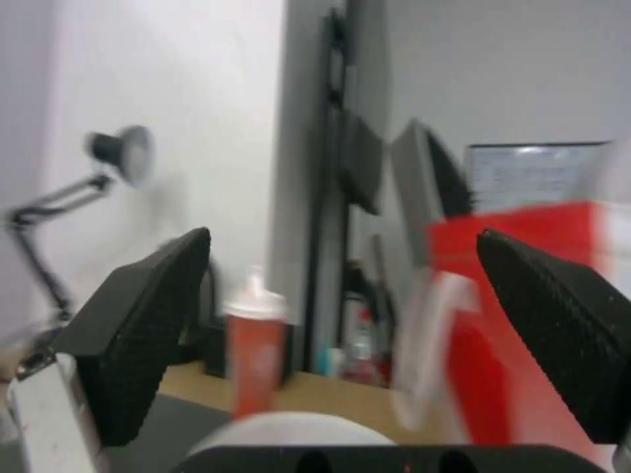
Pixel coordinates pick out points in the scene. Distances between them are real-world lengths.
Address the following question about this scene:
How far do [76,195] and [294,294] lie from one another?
2.506 ft

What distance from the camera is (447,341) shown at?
283 mm

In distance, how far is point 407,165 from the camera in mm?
1748

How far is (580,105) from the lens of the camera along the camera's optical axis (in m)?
2.20

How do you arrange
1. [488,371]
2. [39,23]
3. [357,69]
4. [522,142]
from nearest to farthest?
[488,371] → [357,69] → [39,23] → [522,142]

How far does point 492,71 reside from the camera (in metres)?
2.36

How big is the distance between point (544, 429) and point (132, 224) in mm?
1100

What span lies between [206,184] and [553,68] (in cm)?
250.9

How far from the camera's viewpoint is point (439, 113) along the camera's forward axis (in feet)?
8.16

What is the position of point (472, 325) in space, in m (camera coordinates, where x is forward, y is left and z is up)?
(0.262, -0.128, -0.056)

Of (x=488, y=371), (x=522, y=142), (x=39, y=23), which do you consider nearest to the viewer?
(x=488, y=371)

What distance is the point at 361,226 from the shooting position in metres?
2.60

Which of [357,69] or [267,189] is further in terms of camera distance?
[267,189]

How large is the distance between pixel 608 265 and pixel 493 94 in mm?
2578

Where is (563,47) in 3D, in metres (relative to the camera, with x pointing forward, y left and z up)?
(2.223, -1.719, 0.988)

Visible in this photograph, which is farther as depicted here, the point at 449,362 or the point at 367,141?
the point at 367,141

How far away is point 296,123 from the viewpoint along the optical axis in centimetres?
96.8

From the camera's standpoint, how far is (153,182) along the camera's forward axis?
3.223ft

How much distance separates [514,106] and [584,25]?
55.7 cm

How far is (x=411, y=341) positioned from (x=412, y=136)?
4.632 feet

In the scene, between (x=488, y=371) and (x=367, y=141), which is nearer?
(x=488, y=371)

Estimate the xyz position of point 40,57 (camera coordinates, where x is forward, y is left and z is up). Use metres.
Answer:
(1.021, 0.896, 0.431)

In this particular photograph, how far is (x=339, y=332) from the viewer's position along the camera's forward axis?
57.72 inches
